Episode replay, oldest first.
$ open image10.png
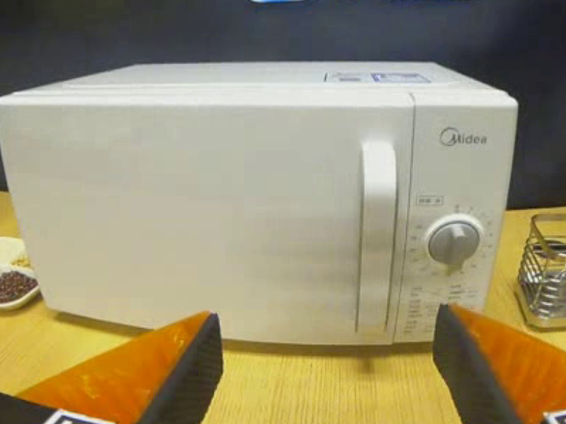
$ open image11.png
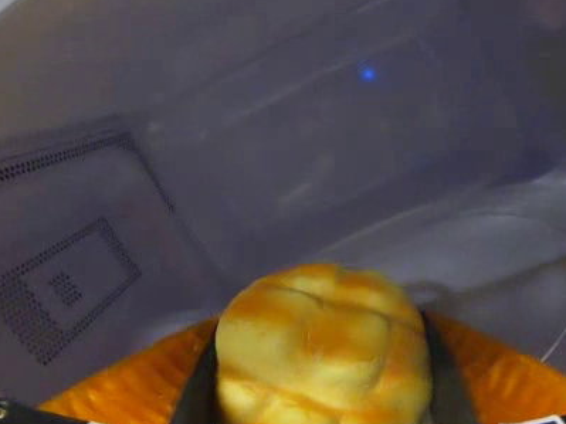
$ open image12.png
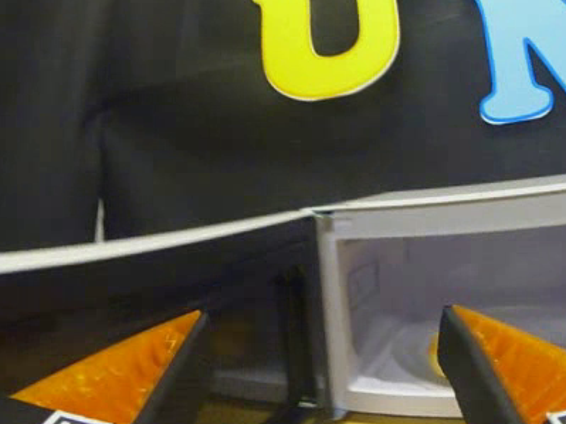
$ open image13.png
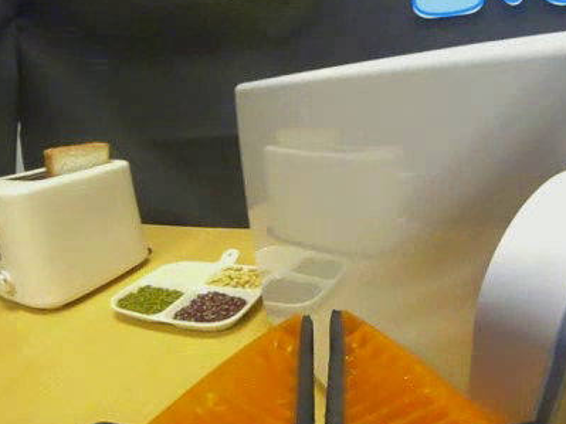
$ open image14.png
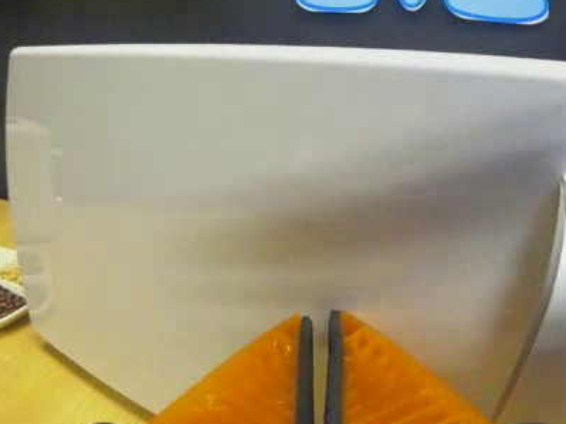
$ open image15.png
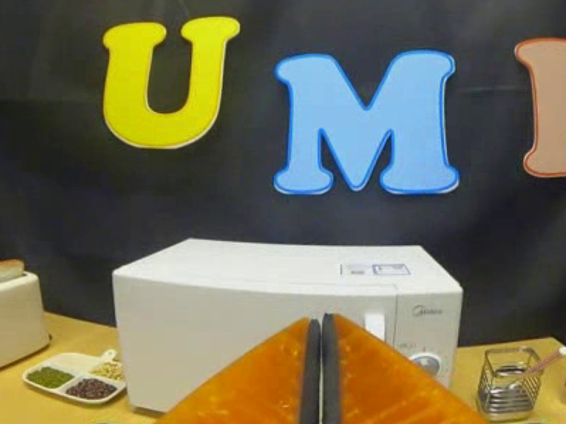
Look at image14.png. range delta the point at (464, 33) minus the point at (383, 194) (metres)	0.355
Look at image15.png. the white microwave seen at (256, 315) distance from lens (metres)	0.480
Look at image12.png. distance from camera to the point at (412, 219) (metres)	0.297
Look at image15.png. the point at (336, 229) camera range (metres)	0.813
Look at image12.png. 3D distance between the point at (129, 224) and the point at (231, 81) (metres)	0.427
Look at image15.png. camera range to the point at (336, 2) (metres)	0.798
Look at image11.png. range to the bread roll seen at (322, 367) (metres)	0.109
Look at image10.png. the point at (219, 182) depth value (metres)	0.306
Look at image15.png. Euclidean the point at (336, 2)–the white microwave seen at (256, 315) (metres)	0.677
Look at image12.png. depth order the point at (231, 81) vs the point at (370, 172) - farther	point at (231, 81)
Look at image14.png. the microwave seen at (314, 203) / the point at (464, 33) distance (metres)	0.472
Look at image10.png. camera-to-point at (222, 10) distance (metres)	0.588
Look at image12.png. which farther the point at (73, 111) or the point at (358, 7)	point at (73, 111)
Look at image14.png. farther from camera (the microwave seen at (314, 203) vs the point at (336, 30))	point at (336, 30)
